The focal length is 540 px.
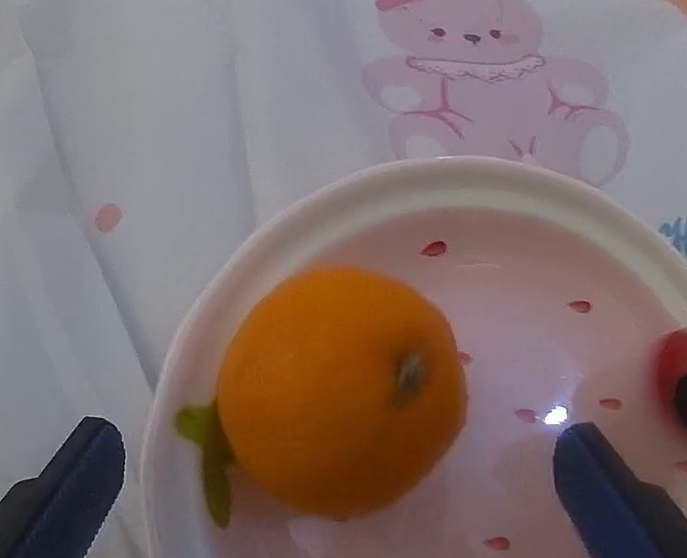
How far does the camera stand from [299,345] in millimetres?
116

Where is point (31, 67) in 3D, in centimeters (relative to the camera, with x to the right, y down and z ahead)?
(-12.7, -8.7, 18.0)

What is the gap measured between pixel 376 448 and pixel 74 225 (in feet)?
0.403

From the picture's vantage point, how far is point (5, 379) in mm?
134

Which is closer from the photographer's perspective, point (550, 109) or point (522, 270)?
point (522, 270)

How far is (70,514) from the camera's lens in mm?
81

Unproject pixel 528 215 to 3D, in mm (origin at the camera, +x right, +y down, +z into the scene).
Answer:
(63, -21, 175)

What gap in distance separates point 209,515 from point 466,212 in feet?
0.403

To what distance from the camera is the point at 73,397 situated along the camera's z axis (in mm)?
140

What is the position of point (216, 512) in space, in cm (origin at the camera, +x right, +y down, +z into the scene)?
(-3.4, 6.3, 13.2)

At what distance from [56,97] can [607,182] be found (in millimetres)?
221

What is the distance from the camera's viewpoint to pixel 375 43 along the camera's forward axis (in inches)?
8.33

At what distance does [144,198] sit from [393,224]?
8.4cm

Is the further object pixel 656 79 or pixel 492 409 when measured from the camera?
pixel 656 79

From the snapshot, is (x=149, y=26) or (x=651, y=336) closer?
(x=651, y=336)

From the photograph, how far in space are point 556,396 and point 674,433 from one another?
50mm

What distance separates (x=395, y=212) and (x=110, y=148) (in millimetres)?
104

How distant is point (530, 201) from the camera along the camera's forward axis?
0.174 metres

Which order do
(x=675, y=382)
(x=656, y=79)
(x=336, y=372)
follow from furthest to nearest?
(x=656, y=79), (x=675, y=382), (x=336, y=372)

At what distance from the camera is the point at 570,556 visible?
0.148 meters

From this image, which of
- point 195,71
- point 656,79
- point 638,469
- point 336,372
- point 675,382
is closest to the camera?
point 336,372

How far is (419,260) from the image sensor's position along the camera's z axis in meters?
0.175

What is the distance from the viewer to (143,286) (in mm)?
161
